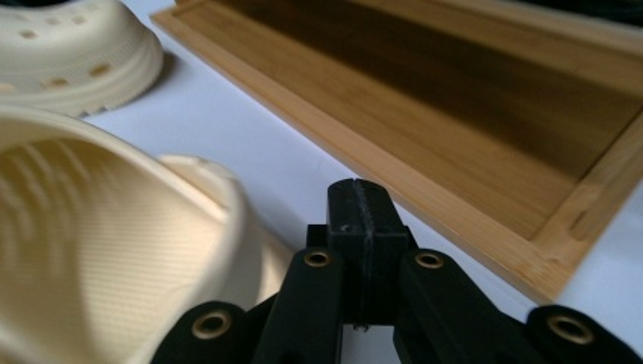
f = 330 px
(1) Estimate how far from the lens point column 476, row 225 is.
Solution: Somewhere near 165 mm.
(2) depth of point column 505, row 275
Solution: Close to 151 mm.
(3) Which is the closer of the two, point column 296, row 294 or point column 112, row 226?
Solution: I'd say point column 296, row 294.
(4) Tell me by how much point column 296, row 176 is farther from the camera than point column 570, row 228.
Solution: 50 mm farther.
